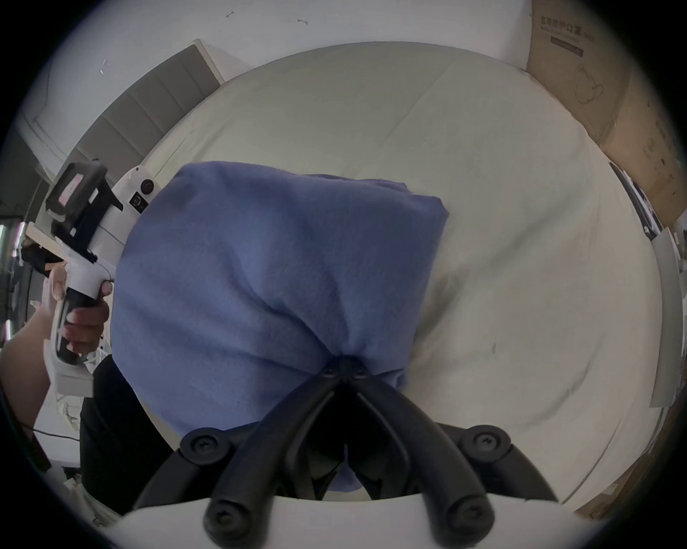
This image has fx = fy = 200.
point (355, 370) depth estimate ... 9.3 cm
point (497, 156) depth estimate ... 12.8 cm
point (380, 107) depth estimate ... 17.8 cm
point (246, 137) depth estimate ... 20.9 cm
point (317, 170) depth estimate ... 15.4 cm
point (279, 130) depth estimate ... 19.5 cm
